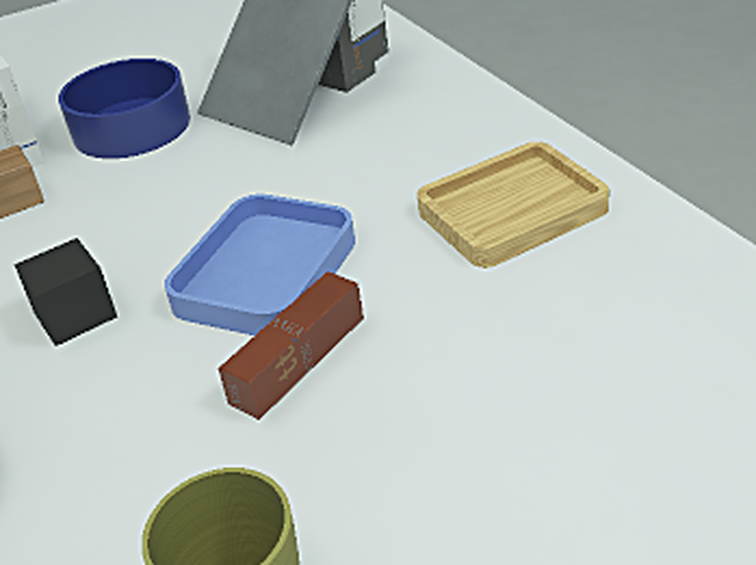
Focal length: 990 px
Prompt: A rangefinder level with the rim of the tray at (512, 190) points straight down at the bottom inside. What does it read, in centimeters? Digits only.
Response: 0.9

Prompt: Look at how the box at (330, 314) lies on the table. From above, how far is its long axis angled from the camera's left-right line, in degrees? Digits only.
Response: 53

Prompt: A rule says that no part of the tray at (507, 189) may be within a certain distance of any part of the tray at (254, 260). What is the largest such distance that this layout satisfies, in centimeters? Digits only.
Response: 4.5

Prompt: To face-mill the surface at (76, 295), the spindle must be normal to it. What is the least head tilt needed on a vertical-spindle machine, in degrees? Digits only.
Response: 90

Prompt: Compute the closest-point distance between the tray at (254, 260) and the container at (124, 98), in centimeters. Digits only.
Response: 12.6

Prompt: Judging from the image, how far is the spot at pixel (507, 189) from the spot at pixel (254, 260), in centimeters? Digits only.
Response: 16.7

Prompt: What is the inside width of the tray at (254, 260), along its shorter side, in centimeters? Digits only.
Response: 7.6

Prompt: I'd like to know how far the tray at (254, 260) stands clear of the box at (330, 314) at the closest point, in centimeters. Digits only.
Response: 0.7

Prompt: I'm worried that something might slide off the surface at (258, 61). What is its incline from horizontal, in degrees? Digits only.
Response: 43

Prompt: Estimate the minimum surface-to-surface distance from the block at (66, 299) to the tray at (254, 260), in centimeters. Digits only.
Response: 3.1

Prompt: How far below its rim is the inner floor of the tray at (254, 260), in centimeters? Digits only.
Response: 1.4

